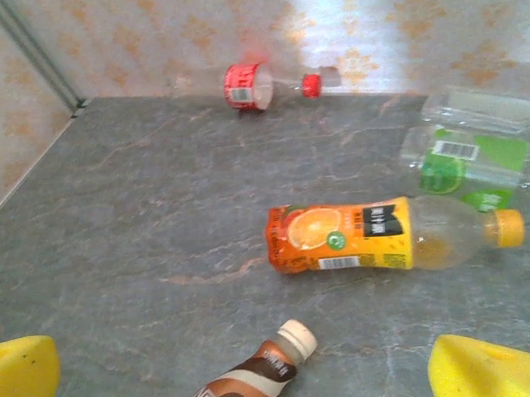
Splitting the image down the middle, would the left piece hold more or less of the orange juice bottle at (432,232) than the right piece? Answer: less
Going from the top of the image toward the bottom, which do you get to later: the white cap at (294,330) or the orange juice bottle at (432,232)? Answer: the white cap
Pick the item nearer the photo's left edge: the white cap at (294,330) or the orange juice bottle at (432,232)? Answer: the white cap
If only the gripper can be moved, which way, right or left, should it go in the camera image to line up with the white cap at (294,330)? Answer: right
